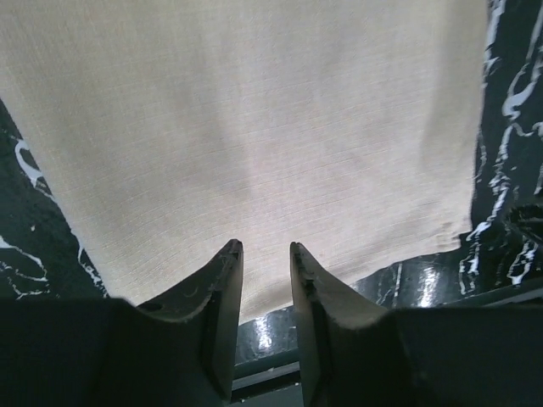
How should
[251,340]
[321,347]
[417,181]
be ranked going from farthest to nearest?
[251,340] > [417,181] > [321,347]

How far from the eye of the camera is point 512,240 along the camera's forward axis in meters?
0.291

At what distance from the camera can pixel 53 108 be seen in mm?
155

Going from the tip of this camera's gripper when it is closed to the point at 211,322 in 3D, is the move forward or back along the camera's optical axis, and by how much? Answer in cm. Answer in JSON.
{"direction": "back", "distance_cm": 8.0}

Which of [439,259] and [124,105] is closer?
[124,105]

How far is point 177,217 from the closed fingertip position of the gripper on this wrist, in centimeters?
7.0

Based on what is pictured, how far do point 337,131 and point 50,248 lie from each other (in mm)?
177

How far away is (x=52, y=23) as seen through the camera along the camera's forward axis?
0.141 metres

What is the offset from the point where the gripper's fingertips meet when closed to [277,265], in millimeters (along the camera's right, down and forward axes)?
(5, 21, 76)

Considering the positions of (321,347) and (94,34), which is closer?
(321,347)

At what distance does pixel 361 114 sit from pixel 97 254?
176 mm

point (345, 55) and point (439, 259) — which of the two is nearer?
point (345, 55)

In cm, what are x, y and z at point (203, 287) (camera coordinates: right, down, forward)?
(-1.9, 2.2, 9.0)

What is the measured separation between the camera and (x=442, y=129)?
8.62 inches

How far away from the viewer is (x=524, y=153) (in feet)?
0.820

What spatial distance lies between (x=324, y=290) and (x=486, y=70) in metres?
0.205

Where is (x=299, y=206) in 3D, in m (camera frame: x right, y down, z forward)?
(0.017, 0.000, 0.210)

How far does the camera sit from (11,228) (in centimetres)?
17.2

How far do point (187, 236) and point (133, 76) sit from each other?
91mm

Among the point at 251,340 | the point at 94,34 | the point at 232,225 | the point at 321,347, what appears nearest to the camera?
the point at 321,347

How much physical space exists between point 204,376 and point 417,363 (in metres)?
0.046

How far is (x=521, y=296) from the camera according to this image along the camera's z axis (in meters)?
0.333

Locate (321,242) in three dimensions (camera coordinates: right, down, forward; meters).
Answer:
(0.033, 0.025, 0.228)

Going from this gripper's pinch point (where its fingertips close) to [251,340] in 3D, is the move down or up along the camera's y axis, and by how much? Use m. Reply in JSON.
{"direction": "down", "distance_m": 0.084}

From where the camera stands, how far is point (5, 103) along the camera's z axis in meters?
0.149

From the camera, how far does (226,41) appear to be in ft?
0.529

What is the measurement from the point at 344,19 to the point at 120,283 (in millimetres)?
199
